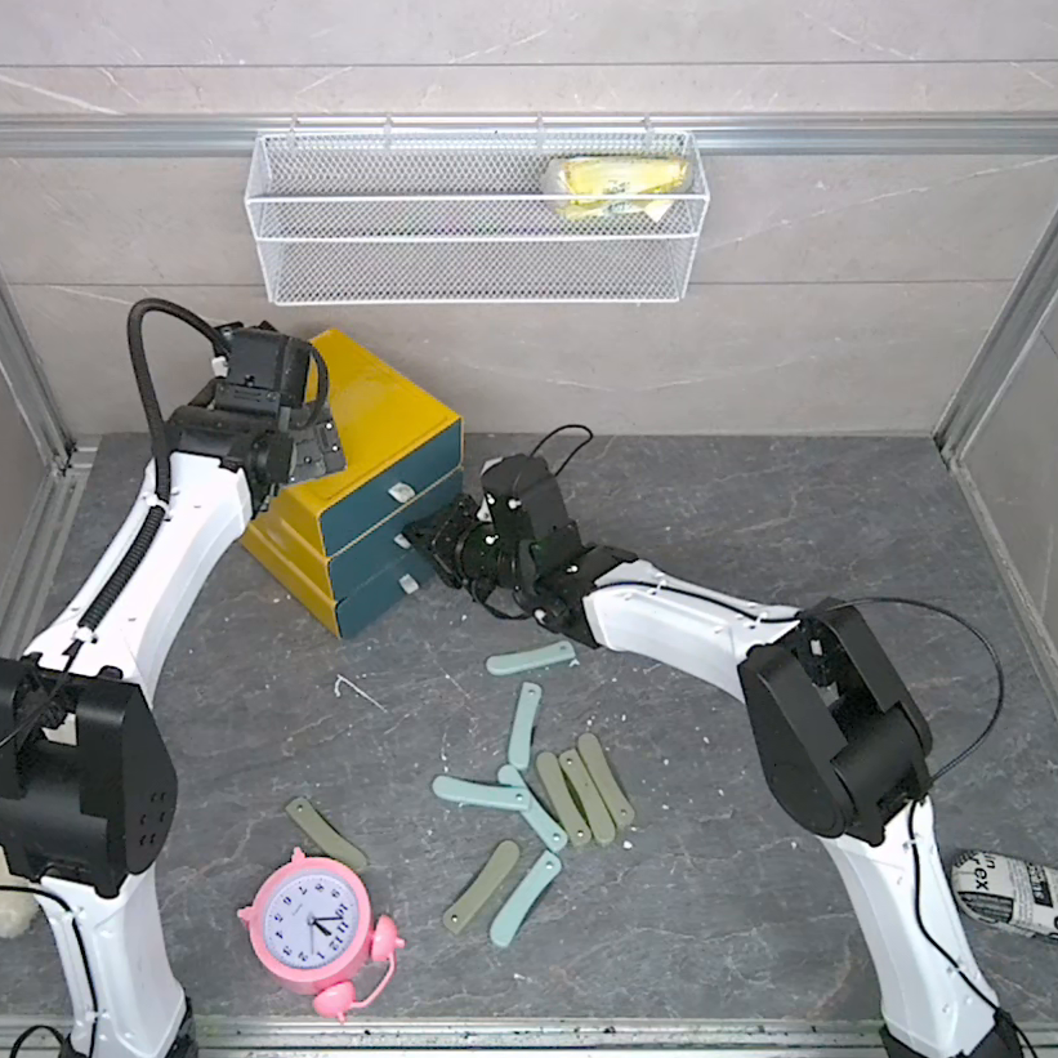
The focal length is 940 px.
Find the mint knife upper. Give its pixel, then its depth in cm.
(513, 661), 100.7 cm
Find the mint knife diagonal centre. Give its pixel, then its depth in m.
(544, 829), 0.898 m
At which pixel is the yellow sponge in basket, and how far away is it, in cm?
(593, 187), 86.5 cm
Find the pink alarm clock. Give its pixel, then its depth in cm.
(313, 922), 82.2 cm
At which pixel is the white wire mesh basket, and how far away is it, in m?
(544, 217), 0.912 m
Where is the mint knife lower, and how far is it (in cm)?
(508, 924), 84.4 cm
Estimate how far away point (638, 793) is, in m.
0.928
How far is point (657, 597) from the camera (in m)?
0.703
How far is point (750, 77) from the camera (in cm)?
90.6
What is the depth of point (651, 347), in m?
1.151
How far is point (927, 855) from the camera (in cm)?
61.6
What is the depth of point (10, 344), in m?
1.117
